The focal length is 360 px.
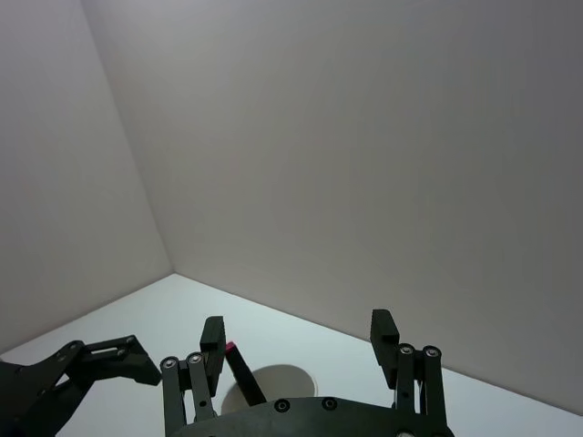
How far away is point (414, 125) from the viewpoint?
1.190ft

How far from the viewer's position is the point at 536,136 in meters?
0.291

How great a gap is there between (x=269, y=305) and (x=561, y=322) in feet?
1.563

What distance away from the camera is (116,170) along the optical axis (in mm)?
879

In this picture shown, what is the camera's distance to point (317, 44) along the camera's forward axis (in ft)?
1.337

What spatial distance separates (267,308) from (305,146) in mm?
348

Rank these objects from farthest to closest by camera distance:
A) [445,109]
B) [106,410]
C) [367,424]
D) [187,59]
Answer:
[187,59] → [106,410] → [445,109] → [367,424]

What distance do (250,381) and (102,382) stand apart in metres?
0.426

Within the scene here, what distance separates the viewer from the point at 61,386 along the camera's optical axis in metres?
0.218

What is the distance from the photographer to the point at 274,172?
21.48 inches

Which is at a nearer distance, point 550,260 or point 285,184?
point 550,260

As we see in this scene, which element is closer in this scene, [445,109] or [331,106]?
[445,109]

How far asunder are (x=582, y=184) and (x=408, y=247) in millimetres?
179

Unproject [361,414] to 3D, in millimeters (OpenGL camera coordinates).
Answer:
(18, -49, -90)

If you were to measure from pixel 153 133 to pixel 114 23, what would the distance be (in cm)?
22.8

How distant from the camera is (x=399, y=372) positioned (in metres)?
0.134

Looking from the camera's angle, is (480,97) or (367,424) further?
(480,97)

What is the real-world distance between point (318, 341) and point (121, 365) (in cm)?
37.5

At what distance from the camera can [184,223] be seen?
33.39 inches

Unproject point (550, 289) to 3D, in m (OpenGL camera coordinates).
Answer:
(0.241, -0.066, -0.328)

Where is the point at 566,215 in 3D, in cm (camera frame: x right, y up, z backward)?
(23.1, 0.3, -29.7)

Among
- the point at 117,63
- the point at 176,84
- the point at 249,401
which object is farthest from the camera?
the point at 117,63

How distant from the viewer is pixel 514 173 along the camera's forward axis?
1.028 feet
